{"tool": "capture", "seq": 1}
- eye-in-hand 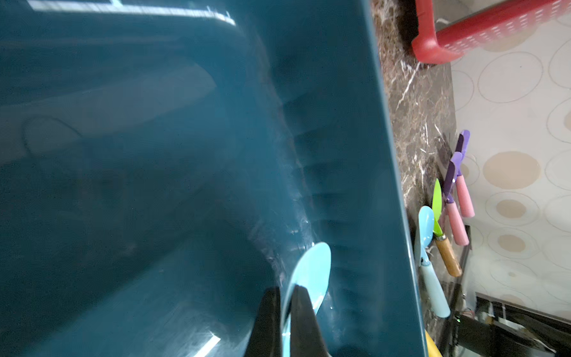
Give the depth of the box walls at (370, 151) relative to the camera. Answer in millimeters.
From the lens, the box walls at (370, 151) are about 128 mm away.

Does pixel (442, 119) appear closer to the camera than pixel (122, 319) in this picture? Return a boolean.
false

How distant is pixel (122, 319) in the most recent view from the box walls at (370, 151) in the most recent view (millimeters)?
The distance of the box walls at (370, 151) in the most recent view from pixel (122, 319) in the most recent view is about 148 mm.

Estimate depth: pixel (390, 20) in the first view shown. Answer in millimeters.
Pixel (390, 20) in the first view shown is at a depth of 282 mm.

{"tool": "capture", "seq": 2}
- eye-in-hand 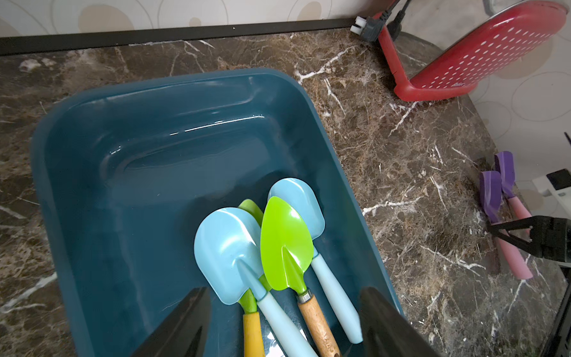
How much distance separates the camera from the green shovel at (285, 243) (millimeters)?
From where the picture was taken, the green shovel at (285, 243) is about 243 mm away.

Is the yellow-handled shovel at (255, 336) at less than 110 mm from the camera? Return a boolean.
false

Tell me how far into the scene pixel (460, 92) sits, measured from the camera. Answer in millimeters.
The distance between the camera and pixel (460, 92) comes out to 497 mm.

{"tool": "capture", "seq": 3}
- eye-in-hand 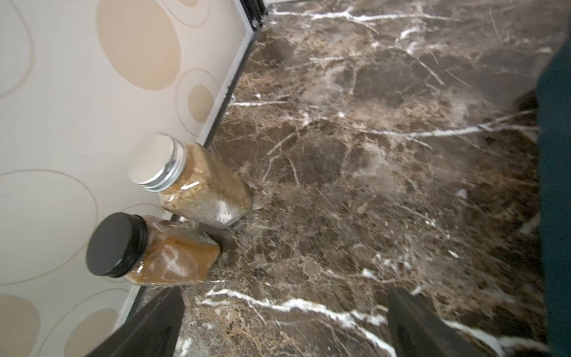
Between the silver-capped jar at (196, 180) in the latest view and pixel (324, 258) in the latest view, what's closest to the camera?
Depth-wise, of the silver-capped jar at (196, 180) in the latest view and pixel (324, 258) in the latest view, the nearer is the silver-capped jar at (196, 180) in the latest view.

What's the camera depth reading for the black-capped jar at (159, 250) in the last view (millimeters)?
Relative to the camera, the black-capped jar at (159, 250) in the last view sits at a depth of 171 mm.

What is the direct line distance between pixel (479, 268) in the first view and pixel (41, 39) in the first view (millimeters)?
The direct distance between pixel (479, 268) in the first view and pixel (41, 39) in the first view works out to 1062 mm.

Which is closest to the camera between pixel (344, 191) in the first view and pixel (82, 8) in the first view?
Depth-wise, of pixel (344, 191) in the first view and pixel (82, 8) in the first view, the nearer is pixel (82, 8) in the first view.

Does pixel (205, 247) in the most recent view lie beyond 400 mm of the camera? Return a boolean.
false

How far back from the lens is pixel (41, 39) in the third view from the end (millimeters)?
The distance between the camera and pixel (41, 39) in the third view from the end comes out to 70 mm.

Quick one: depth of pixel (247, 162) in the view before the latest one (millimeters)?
The distance from the camera to pixel (247, 162) in the view before the latest one is 277 mm.

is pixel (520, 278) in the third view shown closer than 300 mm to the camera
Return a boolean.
true

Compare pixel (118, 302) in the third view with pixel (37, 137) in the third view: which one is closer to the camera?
Of pixel (118, 302) in the third view and pixel (37, 137) in the third view, the shallower in depth is pixel (37, 137) in the third view.

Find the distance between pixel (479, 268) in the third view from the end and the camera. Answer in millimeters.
Measured from the camera, pixel (479, 268) in the third view from the end is 745 mm away.

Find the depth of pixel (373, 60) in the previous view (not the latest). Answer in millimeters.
In camera coordinates, pixel (373, 60) in the previous view (not the latest) has a depth of 442 mm.

